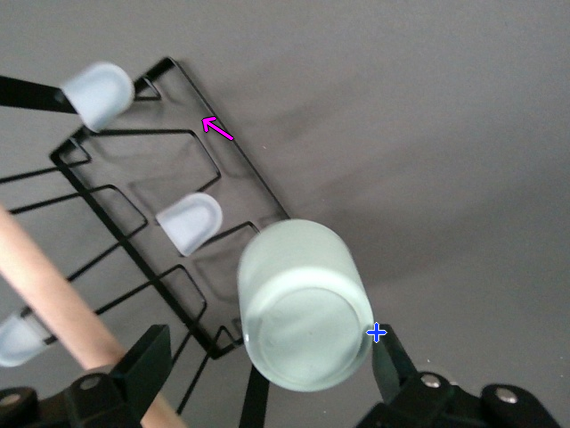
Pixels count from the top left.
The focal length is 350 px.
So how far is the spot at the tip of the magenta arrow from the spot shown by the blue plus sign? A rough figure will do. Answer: Estimated: 9 inches.
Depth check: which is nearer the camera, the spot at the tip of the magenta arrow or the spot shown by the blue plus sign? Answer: The spot shown by the blue plus sign is the nearer one.
